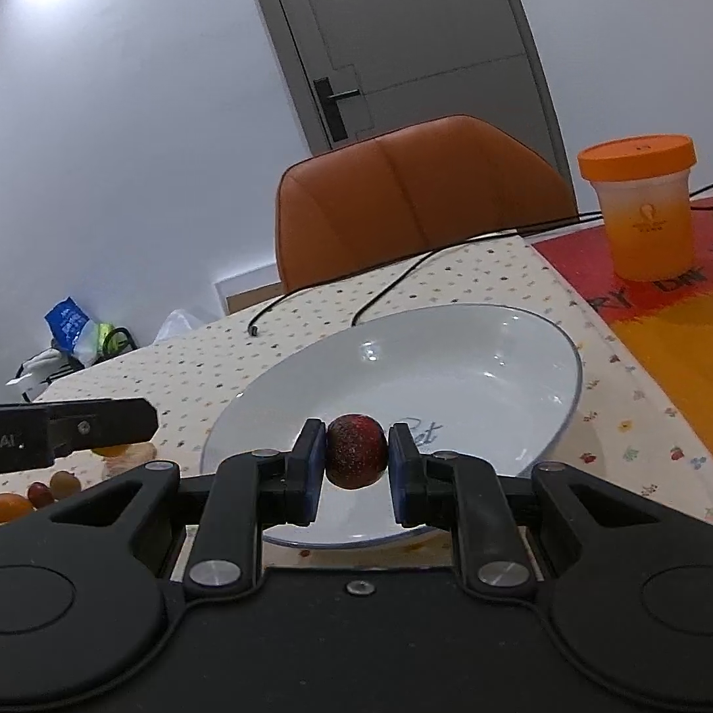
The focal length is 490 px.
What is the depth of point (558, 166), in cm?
165.2
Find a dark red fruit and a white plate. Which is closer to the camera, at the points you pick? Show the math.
Dark red fruit: pixel (355, 451), depth ≈ 12.3 cm
White plate: pixel (483, 380), depth ≈ 28.9 cm
Comparison: 12.3 < 28.9
Answer: dark red fruit
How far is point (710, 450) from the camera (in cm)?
18.3
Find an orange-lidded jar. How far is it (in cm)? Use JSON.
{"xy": [640, 178], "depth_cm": 31.2}
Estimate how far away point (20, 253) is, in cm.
186.3
